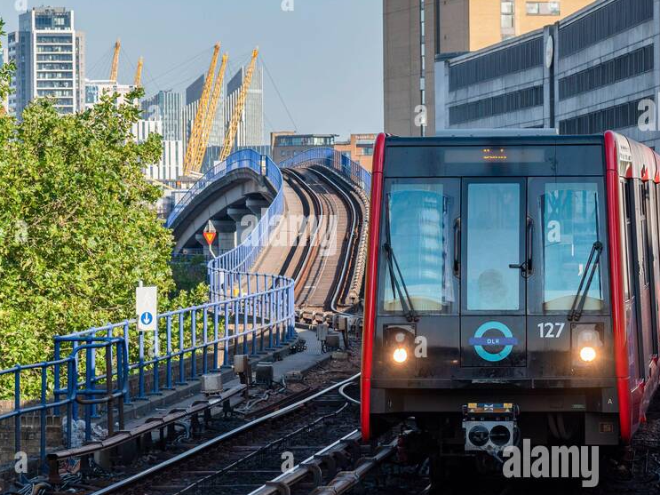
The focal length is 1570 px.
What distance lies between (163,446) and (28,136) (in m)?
33.3

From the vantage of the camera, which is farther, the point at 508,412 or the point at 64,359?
the point at 64,359

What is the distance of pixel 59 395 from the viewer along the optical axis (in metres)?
18.4

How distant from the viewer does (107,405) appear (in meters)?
18.1

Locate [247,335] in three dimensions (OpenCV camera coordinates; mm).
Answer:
(-1558, 1659, 29618)

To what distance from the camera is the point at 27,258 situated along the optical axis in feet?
141

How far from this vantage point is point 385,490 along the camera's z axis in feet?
53.0

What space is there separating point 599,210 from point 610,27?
65.1 m

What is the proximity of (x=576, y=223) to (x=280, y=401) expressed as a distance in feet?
35.0

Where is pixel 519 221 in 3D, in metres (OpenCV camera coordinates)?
(1.72, -0.23, 14.35)

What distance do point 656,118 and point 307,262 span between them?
56.2ft

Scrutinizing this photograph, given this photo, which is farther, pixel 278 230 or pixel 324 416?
pixel 278 230

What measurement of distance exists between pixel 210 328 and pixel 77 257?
6.81m

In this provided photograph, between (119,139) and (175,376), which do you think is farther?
(119,139)

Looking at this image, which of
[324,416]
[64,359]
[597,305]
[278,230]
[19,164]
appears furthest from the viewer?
[278,230]

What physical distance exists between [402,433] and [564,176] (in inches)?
141

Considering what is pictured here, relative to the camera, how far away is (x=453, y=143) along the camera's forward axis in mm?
14443

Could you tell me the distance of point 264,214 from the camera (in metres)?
69.3

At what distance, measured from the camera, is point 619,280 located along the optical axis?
14.1 metres

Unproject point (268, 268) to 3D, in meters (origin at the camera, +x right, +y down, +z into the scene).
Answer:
(-2.54, 0.88, 65.20)

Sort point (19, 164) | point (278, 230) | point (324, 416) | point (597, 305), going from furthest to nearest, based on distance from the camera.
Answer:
point (278, 230), point (19, 164), point (324, 416), point (597, 305)

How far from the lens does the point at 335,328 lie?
3758cm

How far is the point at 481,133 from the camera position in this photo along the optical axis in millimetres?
14750
